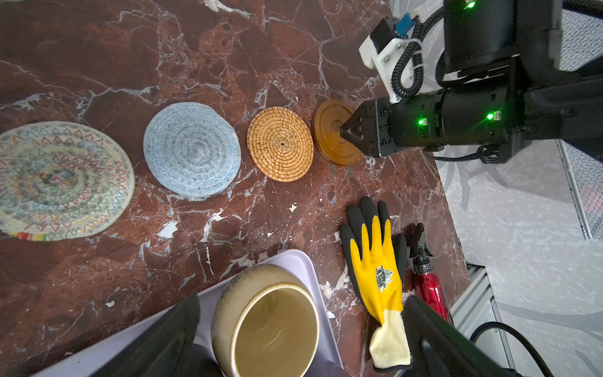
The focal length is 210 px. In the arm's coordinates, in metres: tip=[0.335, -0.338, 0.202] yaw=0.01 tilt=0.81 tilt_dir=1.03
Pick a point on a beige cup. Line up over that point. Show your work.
Beige cup: at (264, 321)
Where the gripper would land: (222, 263)
Error right in the picture ≈ 0.049 m
Error up in the picture ≈ -0.063 m
Picture right, in the arm's axes = (cos(yaw), sin(yaw)) = (cos(0.01), sin(0.01)) = (1.000, 0.010)
Picture up, in the arm's axes = (-sin(yaw), cos(yaw)) = (-0.010, 1.000)
Move = error right * picture right + error up * picture up = 0.049 * (1.000, 0.010) + (-0.063) * (-0.010, 1.000) = (0.050, -0.063) m
New position = tip + move = (0.335, -0.338) + (0.050, -0.063) = (0.385, -0.401) m
Length of the move = sqrt(0.050^2 + (-0.063)^2) = 0.080 m
Lined up to begin with (within 0.02 m)? 0.080 >= 0.02, so no
